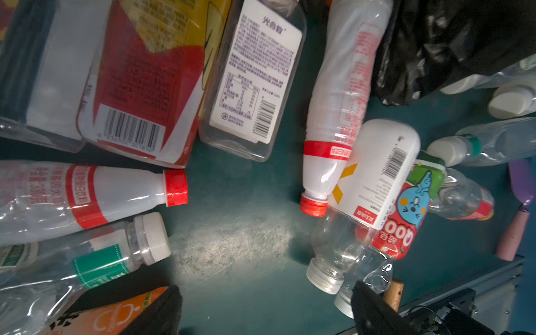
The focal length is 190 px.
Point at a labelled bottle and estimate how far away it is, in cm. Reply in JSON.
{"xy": [358, 20], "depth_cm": 16.2}
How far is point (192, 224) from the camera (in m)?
0.197
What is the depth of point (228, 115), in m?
0.151
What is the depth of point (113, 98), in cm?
10.7
